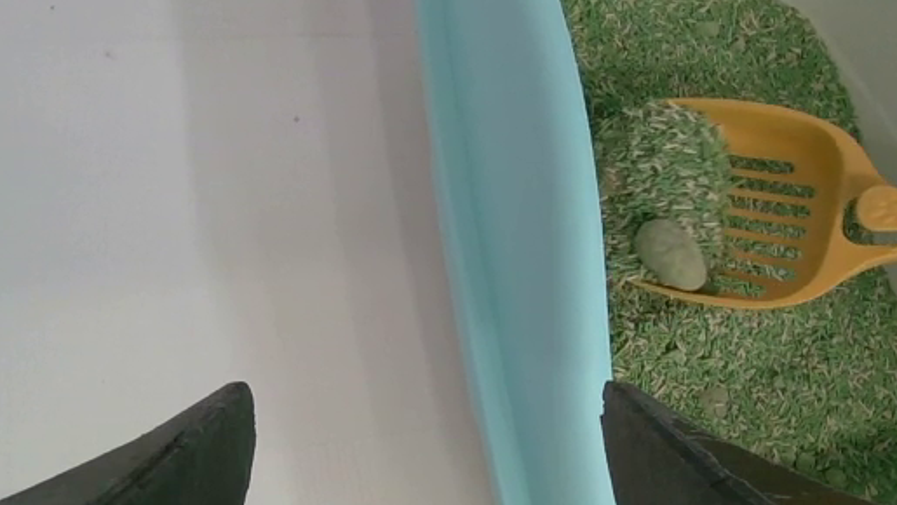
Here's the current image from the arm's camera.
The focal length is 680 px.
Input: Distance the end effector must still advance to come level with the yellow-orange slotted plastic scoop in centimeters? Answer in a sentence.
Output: That'd be 15.2 cm.
